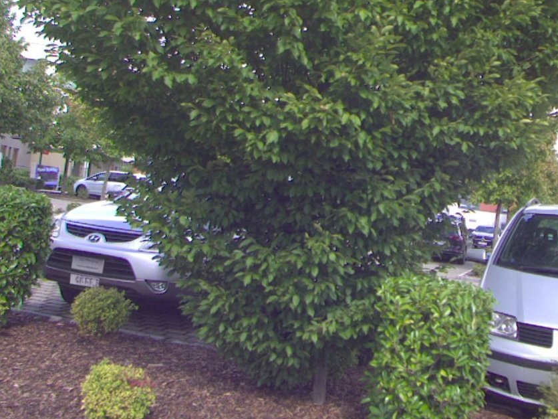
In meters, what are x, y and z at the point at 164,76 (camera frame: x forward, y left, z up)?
(3.09, 0.51, 0.58)

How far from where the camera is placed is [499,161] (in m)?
4.01

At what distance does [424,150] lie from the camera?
343 cm

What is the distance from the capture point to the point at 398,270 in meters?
3.86

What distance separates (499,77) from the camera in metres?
3.32

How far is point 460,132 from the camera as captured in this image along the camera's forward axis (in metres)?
3.46

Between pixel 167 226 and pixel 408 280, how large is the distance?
1399 mm

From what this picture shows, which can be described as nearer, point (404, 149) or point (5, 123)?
point (404, 149)

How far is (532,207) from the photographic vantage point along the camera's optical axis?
6.14 metres

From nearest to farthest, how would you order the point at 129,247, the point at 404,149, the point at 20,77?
the point at 404,149 → the point at 129,247 → the point at 20,77

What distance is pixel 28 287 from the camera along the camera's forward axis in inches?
234

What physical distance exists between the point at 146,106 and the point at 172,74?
0.90ft

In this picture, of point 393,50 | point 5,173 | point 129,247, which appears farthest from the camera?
point 5,173

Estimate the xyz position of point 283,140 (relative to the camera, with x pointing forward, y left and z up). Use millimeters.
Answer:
(3106, -25, 309)

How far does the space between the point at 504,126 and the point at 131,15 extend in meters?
1.91

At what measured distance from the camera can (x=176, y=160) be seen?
155 inches

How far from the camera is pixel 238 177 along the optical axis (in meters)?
3.63

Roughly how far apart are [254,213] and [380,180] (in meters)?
0.82

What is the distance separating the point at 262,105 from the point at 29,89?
1090 inches

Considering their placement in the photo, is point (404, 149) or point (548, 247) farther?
point (548, 247)

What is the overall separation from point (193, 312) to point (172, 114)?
481cm

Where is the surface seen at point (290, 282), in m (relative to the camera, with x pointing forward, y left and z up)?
(3.61, -0.07, -0.38)
